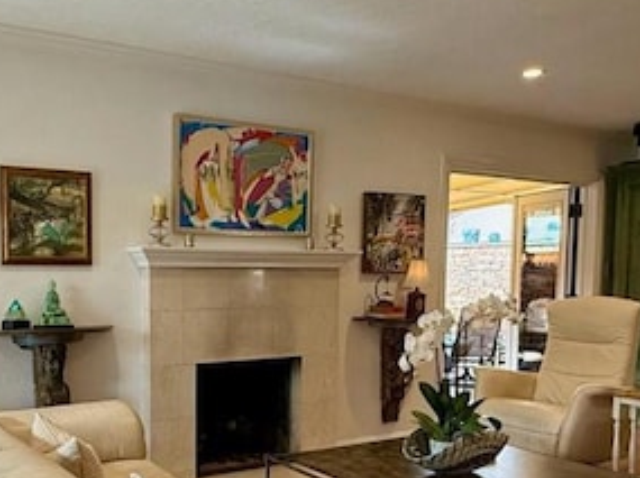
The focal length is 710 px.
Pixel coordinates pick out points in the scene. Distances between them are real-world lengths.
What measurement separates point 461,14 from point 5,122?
2.24 meters

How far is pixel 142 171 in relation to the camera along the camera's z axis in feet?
12.9

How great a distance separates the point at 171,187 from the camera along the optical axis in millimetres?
4035

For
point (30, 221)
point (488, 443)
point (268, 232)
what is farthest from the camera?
point (268, 232)

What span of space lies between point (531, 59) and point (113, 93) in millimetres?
2303

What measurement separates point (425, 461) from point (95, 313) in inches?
74.8

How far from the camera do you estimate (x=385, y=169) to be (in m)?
5.04

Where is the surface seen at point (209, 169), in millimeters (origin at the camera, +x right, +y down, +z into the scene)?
(-661, -399, 4189)

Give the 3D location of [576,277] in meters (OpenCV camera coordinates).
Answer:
(2.17, 0.36, 6.54)

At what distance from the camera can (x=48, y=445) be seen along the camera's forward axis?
2160 mm

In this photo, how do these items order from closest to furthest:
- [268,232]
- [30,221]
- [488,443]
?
[488,443] → [30,221] → [268,232]

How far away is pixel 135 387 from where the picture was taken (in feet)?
12.5

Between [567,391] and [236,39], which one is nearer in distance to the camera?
[236,39]

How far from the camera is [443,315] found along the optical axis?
307cm

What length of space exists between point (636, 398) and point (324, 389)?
1733 millimetres

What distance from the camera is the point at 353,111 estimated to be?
4889 mm

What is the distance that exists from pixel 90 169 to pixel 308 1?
55.8 inches

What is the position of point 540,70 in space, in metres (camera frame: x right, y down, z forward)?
(1.24, -0.95, 4.51)

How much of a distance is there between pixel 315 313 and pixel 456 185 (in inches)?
150

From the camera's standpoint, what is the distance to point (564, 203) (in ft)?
22.1

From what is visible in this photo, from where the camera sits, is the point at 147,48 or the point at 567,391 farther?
the point at 567,391

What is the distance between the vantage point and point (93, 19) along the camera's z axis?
338 cm

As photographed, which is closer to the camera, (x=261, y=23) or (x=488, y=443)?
(x=488, y=443)
